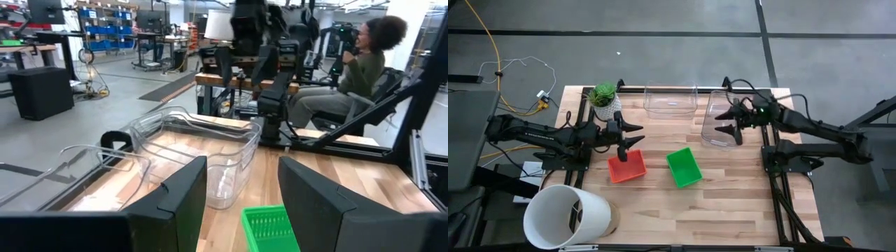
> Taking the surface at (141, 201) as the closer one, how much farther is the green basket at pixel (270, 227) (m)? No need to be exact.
Looks like 0.3 metres.
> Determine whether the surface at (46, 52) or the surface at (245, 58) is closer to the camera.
I'd say the surface at (245, 58).
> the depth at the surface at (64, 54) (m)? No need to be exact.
It's 3.3 metres away.
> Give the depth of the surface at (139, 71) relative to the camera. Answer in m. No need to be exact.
I'd estimate 5.2 metres.
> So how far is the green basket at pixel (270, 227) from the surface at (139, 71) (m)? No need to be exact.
That's roughly 5.5 metres.
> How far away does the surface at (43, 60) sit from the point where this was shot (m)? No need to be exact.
I'd say 3.0 metres.
